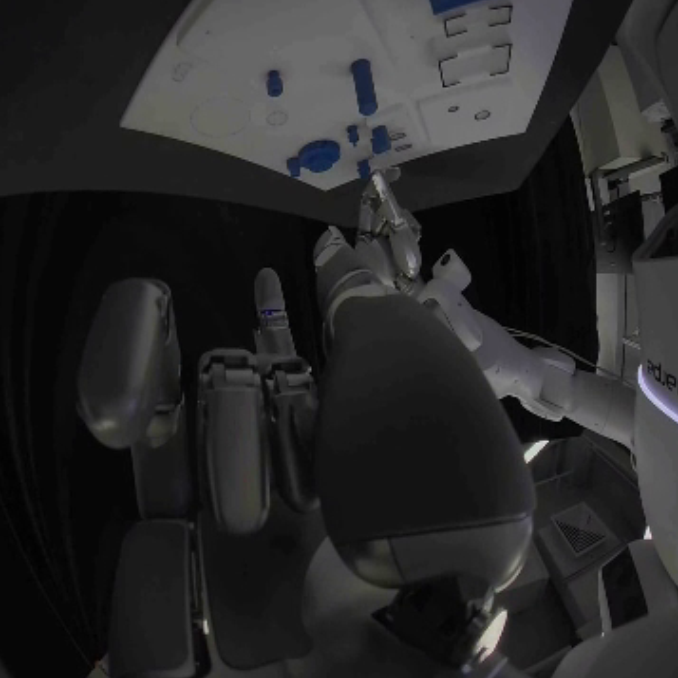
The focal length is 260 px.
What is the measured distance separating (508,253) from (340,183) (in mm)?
1094

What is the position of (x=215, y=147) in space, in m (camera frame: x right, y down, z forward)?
(-0.151, -0.190, 0.256)

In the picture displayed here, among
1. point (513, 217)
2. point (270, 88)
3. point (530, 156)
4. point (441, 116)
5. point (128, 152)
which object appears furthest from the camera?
point (513, 217)

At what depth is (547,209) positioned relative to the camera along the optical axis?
40.50 inches

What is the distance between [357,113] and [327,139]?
62mm

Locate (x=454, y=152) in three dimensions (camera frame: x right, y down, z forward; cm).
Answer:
(21.0, -26.4, 38.1)

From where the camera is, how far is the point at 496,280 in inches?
44.96

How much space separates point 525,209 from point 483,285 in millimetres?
435

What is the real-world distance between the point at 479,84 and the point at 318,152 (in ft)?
0.709

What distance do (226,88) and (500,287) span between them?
4.405 feet

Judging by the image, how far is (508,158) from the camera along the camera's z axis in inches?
15.63

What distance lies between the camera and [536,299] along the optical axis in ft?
3.618

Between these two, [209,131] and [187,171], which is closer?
[209,131]

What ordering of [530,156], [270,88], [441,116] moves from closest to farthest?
[270,88] → [441,116] → [530,156]

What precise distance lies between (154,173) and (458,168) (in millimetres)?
544

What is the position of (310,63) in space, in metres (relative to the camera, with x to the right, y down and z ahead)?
(-0.021, -0.178, 0.158)

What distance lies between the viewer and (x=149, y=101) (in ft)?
0.488

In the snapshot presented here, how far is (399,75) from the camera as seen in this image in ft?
0.641

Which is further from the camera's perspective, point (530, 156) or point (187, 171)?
point (530, 156)

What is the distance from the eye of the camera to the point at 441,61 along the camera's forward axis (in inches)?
6.15

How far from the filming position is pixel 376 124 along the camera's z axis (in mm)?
272

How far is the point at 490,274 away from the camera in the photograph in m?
1.120

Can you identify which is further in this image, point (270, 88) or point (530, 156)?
point (530, 156)
